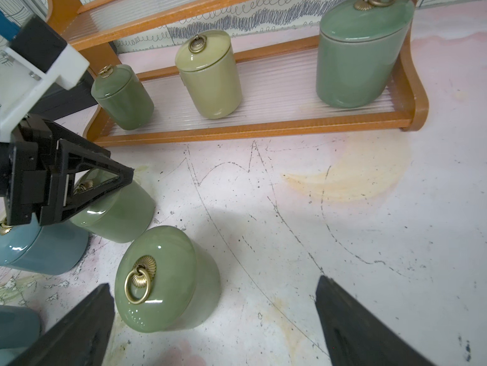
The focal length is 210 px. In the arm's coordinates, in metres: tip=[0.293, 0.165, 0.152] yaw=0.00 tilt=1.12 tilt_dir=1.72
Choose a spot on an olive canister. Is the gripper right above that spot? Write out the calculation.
Olive canister: at (165, 278)
Spot straight below the gripper: (257, 318)
Gap right in the image ≈ -0.055 m
Gap up in the image ≈ 0.018 m
Image right, in the arm's axes = (cos(yaw), sin(yaw)) = (cos(0.00), sin(0.00)) = (1.000, 0.000)
Image up, in the arm's axes = (-sin(yaw), cos(yaw)) = (0.000, 1.000)
Move = gap right × image right + gap up × image up = -0.055 × (1.000, 0.000) + 0.018 × (0.000, 1.000) = (-0.055, 0.018) m
New position = tip + move = (0.293, 0.165) + (-0.055, 0.018) = (0.238, 0.183) m
Distance to move = √((-0.055)² + 0.018²) = 0.058 m
Lined up (within 0.02 m)? 0.058 ≥ 0.02, so no
